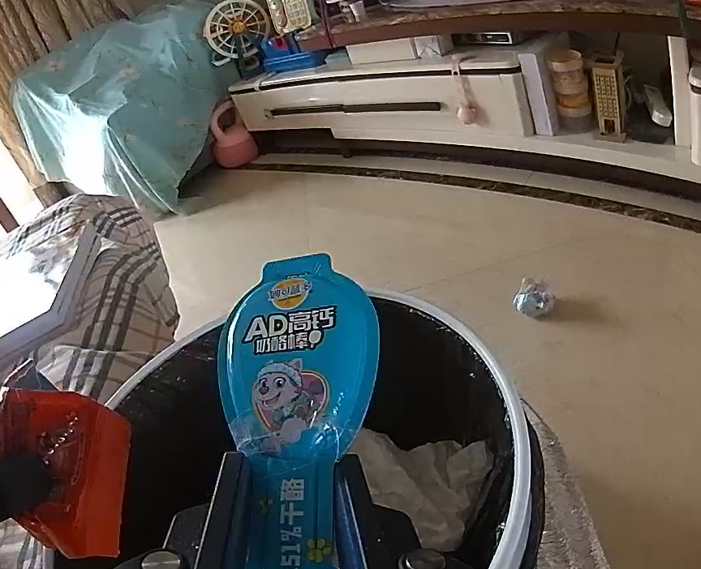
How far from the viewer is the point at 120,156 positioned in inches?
64.07

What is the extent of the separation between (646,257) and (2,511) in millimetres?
1066

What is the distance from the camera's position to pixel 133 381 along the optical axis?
0.235m

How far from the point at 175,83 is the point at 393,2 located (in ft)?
2.862

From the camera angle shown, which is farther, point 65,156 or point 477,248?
point 65,156

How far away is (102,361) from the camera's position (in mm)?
300

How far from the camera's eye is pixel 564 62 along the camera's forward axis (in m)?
1.017

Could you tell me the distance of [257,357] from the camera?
0.409 ft

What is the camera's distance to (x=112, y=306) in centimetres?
37.0

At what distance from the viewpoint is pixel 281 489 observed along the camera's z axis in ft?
0.355

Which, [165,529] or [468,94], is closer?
[165,529]

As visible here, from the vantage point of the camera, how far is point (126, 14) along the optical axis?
2339 millimetres

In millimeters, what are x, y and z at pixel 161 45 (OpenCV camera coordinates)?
(-709, -971, 1725)

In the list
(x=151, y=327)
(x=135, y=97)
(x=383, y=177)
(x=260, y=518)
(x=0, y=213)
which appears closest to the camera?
(x=260, y=518)

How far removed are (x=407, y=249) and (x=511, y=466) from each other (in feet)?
3.403

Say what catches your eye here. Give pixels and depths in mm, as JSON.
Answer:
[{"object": "blue cheese-stick wrapper", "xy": [301, 361], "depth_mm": 122}, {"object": "orange wrapper", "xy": [70, 471], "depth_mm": 133}, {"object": "small crumpled scrap", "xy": [536, 297], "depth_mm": 878}]

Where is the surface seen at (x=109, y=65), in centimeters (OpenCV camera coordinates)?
(-96.6, -95.1, 177.4)

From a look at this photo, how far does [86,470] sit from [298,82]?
159.6cm
